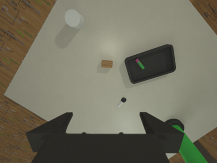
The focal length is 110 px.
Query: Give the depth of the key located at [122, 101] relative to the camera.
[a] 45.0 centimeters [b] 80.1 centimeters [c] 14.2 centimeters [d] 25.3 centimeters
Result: a
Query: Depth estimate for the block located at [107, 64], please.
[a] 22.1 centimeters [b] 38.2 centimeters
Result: b
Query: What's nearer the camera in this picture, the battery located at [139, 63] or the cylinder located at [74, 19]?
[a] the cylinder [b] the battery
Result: a
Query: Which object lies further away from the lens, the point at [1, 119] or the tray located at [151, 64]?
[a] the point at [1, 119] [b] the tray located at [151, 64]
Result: a
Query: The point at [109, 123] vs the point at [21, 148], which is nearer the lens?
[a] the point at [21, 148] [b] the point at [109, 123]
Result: b
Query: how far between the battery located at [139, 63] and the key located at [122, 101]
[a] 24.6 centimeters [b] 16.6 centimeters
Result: b
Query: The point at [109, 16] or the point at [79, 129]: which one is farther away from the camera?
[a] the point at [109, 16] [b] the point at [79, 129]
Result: b
